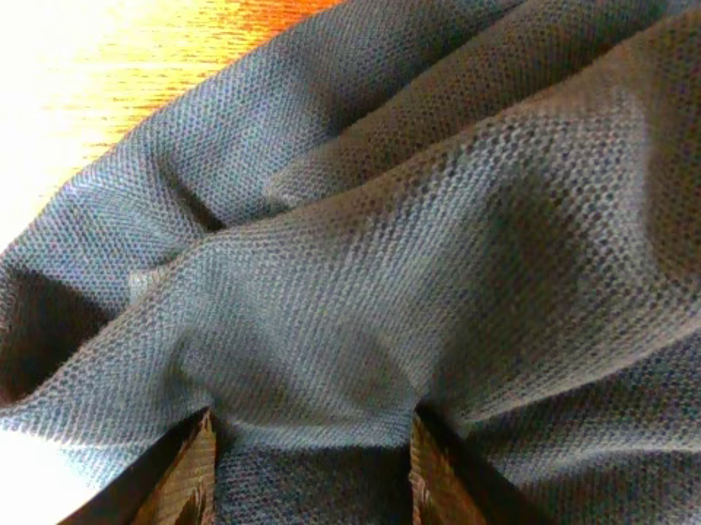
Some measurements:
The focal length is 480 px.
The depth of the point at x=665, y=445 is 8.8cm.
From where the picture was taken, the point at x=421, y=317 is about 8.5cm away.
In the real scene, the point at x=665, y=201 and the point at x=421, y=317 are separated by 4.1cm, point to point.
